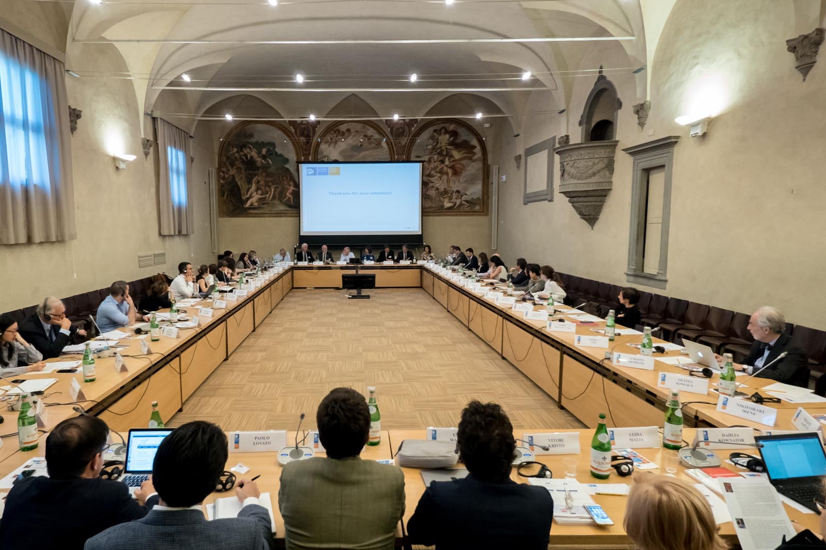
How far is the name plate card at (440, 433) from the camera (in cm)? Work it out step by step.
Edges: (426, 433), (457, 434)
Physical size ≈ 15.7 cm
Apparent size = √((457 - 426)² + (434 - 433)²) = 31 px
Focal length ≈ 500 px
Depth = focal length · physical size / apparent size = 500 · 15.7 / 31 = 253.2 cm
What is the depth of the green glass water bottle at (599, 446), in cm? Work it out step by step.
Edges: (601, 413), (600, 479)
Physical size ≈ 30.0 cm
Apparent size = √((601 - 600)² + (479 - 413)²) = 66 px
Depth = focal length · physical size / apparent size = 500 · 30.0 / 66 = 227.3 cm
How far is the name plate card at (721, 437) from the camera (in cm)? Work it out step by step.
Edges: (694, 439), (754, 437)
Physical size ≈ 30.5 cm
Apparent size = √((754 - 694)² + (439 - 437)²) = 60 px
Depth = focal length · physical size / apparent size = 500 · 30.5 / 60 = 254.2 cm
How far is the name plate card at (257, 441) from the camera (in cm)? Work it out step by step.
Edges: (229, 442), (287, 440)
Physical size ≈ 29.8 cm
Apparent size = √((287 - 229)² + (442 - 440)²) = 58 px
Depth = focal length · physical size / apparent size = 500 · 29.8 / 58 = 256.9 cm
